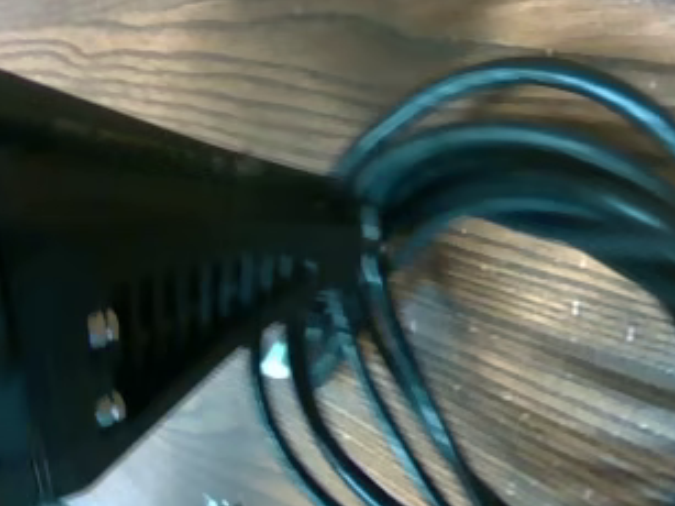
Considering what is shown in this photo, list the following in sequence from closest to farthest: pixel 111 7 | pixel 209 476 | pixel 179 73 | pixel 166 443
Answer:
pixel 179 73 → pixel 111 7 → pixel 209 476 → pixel 166 443

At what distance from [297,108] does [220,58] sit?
0.040m

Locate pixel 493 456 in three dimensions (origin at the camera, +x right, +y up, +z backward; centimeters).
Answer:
(3.9, -5.1, -17.5)

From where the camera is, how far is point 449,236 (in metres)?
0.167

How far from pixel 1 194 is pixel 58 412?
0.035 meters

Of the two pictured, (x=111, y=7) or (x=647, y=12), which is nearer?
(x=647, y=12)

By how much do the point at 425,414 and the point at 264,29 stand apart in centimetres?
11.4

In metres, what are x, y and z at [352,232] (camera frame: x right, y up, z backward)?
(0.004, 0.004, -0.152)

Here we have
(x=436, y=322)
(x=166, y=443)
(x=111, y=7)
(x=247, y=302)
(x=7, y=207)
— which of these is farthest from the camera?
(x=166, y=443)

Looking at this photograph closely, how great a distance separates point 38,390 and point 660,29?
113 millimetres

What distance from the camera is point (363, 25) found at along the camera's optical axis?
0.171 metres

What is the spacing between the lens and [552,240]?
0.452 ft

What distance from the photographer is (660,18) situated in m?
0.115

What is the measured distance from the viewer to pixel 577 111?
5.17 inches

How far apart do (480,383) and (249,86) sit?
111mm

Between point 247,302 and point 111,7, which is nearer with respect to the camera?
point 247,302

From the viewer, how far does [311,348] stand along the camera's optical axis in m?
0.196

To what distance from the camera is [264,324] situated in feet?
0.480

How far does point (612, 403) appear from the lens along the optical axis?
142mm

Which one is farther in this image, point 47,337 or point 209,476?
point 209,476

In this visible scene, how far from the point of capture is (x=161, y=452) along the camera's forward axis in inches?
15.33

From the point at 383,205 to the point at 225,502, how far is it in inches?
8.95

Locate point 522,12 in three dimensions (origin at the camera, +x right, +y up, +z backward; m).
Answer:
(0.035, 0.045, -0.135)
